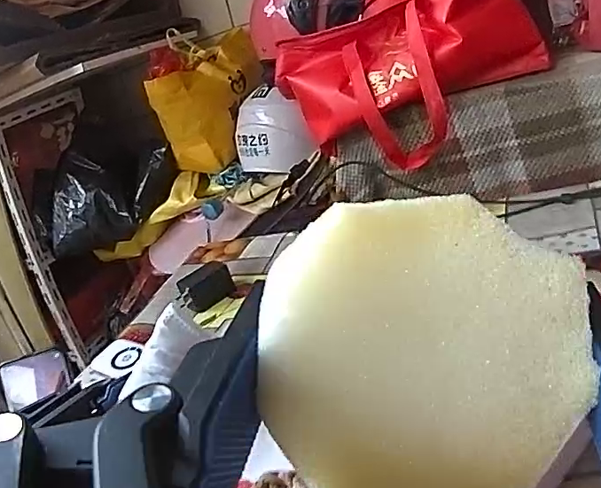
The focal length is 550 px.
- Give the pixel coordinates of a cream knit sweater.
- Not in this picture
- How far is pixel (x=354, y=320) from me, looking through this camera, in mm?
- Roughly 97 millimeters
- Please determine whether the yellow sponge seen at (x=425, y=347) is closer to the camera than pixel (x=217, y=106). True or false?
- True
